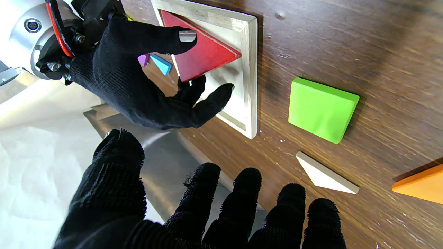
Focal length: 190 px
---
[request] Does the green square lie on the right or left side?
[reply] right
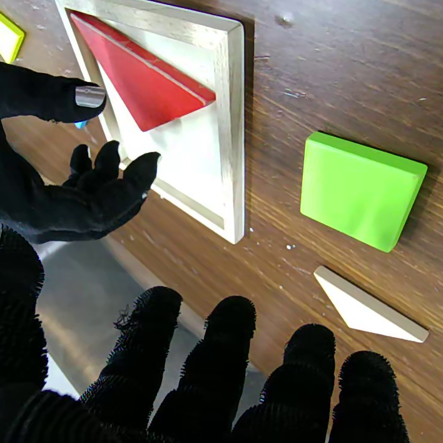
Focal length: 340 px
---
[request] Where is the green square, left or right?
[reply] right
